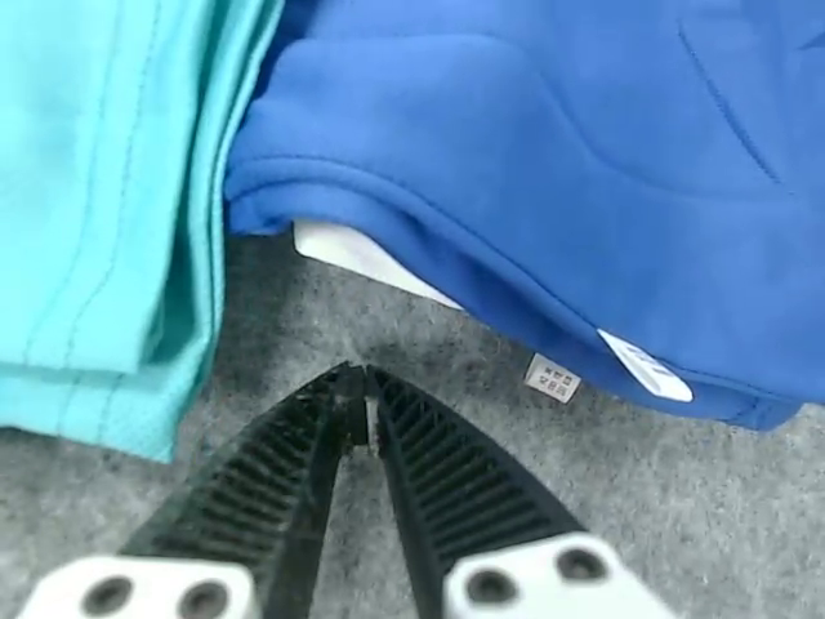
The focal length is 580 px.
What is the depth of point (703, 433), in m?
0.18
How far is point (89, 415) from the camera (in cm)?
11.8
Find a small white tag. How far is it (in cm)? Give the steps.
Position in the image: (551, 379)
Edges: (529, 367), (574, 390)
Apparent size = √((574 − 529)² + (390 − 367)²) = 51 px
Real size ≈ 1.5 cm
Depth = focal length × real size / apparent size = 580 × 1.5 / 51 = 17.1 cm
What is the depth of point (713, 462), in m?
0.18
